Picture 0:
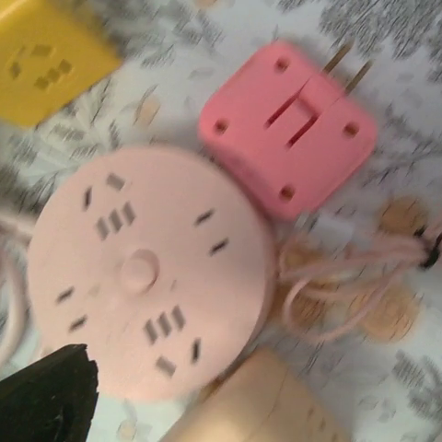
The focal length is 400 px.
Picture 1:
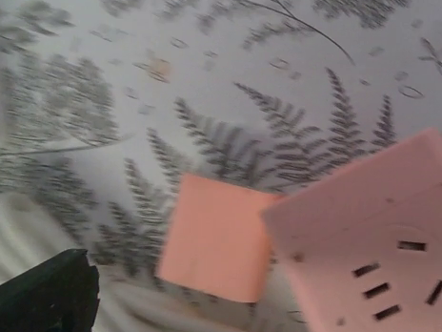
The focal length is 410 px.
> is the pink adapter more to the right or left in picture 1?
right
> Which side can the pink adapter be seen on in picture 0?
right
